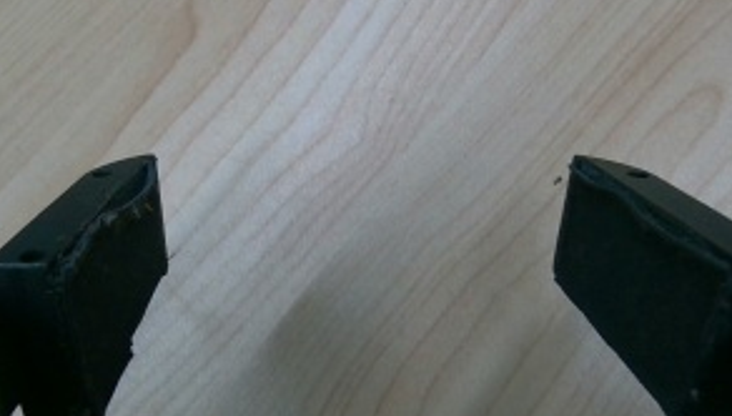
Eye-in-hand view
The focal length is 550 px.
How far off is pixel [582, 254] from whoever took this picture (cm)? 10 cm.
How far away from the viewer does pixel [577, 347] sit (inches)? 4 in.
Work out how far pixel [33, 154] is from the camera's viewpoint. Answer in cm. 15 cm.
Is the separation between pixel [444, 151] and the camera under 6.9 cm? No.
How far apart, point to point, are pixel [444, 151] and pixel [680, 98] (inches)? 2 in.
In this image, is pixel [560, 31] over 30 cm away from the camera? No.
